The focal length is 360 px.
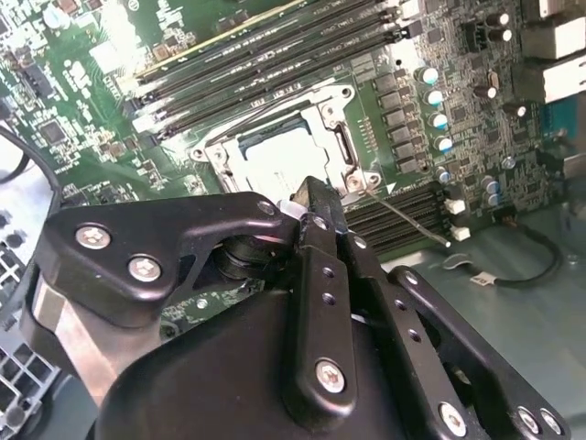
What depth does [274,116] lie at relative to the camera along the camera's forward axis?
8.30 inches

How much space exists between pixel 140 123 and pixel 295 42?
9.5 cm

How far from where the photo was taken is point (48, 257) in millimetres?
66

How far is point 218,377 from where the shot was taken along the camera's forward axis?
0.199 ft

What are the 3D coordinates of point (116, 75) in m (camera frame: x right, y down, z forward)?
(-0.098, -0.080, 0.202)

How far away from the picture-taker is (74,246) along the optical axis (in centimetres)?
6.6

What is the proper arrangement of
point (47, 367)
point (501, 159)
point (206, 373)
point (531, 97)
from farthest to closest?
point (47, 367), point (501, 159), point (531, 97), point (206, 373)

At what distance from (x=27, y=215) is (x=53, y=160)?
58mm

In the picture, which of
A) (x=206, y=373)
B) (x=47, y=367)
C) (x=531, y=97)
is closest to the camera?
(x=206, y=373)

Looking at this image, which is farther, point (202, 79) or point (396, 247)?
point (396, 247)

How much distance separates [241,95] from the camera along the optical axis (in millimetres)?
205

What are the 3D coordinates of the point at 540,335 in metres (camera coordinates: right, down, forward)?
(0.120, 0.057, 0.172)

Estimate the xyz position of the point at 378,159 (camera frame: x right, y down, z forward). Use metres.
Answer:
(0.054, -0.036, 0.226)

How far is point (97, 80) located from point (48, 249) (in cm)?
17.3

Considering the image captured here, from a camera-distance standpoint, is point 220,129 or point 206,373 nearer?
point 206,373

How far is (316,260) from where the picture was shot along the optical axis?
0.094m

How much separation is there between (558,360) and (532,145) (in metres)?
0.130

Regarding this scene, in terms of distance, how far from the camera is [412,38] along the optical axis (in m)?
0.179

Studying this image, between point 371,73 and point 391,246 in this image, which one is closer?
point 371,73

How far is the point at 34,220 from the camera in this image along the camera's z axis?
254 millimetres

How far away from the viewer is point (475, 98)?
8.28 inches

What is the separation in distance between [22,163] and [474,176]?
289 mm

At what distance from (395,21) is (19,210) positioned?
26.9cm
